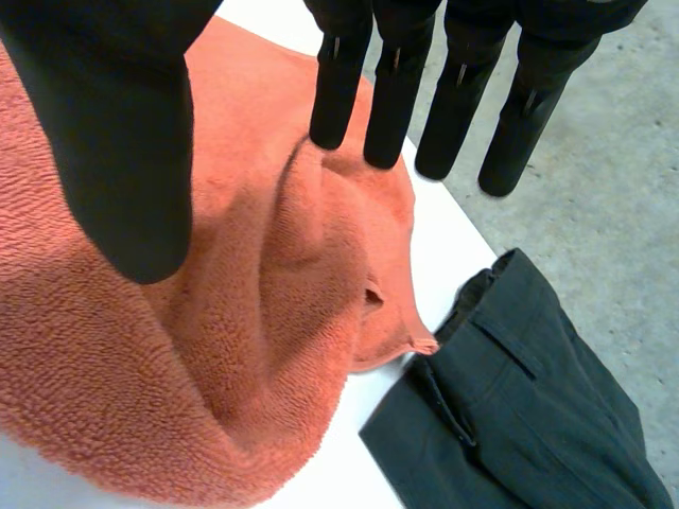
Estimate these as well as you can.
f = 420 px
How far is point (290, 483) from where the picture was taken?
Around 17.7 cm.
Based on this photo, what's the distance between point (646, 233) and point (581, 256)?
Around 7.8 cm.
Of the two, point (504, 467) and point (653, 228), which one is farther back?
Point (653, 228).
